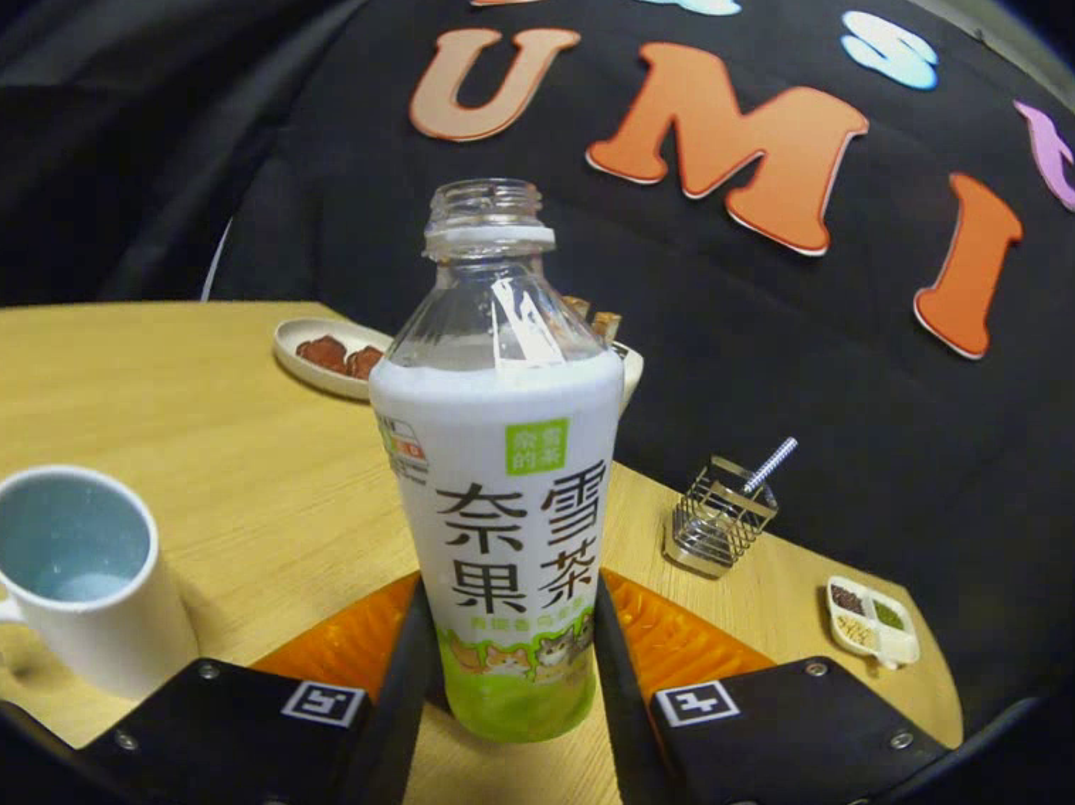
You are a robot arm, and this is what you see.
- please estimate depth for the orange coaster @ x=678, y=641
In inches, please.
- 3.7 in.
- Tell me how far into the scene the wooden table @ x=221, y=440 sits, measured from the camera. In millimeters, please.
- 278 mm.
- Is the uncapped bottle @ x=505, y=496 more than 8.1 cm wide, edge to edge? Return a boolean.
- False
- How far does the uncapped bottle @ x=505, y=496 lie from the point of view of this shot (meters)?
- 0.088 m.
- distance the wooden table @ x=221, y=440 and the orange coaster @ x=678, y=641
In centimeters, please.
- 30.8 cm.
